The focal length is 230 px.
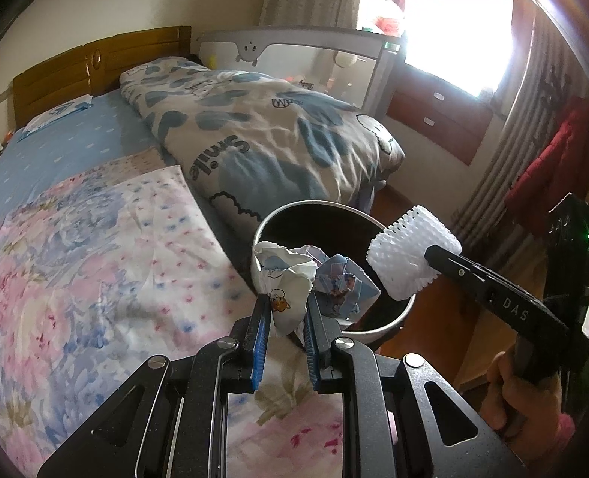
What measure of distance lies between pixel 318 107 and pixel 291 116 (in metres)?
0.110

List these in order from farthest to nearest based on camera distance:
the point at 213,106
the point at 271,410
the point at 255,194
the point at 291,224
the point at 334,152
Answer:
the point at 213,106, the point at 334,152, the point at 255,194, the point at 291,224, the point at 271,410

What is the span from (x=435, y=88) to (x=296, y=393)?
63.93 inches

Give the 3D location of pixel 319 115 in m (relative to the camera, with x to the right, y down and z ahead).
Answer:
(0.066, -0.317, 0.531)

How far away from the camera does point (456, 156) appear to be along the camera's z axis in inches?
43.44

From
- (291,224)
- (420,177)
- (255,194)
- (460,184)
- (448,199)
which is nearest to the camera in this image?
(291,224)

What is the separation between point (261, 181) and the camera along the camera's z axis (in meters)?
0.407

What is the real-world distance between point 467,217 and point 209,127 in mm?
1382

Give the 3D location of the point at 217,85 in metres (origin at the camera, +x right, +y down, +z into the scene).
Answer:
(-0.318, -0.654, 0.788)

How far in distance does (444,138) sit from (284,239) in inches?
54.83

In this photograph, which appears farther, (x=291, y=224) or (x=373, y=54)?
(x=373, y=54)

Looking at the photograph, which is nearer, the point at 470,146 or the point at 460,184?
the point at 470,146

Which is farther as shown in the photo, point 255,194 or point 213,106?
point 213,106

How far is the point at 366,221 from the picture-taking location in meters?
0.328

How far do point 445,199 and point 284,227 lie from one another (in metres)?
1.411

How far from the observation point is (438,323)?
3.149ft

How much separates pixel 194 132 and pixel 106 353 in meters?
0.486

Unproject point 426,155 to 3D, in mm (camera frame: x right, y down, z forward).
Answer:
(869, -543, 1268)

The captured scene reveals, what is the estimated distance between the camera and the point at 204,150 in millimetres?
421

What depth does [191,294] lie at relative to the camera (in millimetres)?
209

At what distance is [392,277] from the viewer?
18.2cm

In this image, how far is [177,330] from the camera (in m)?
0.179

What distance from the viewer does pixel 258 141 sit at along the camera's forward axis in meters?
0.449
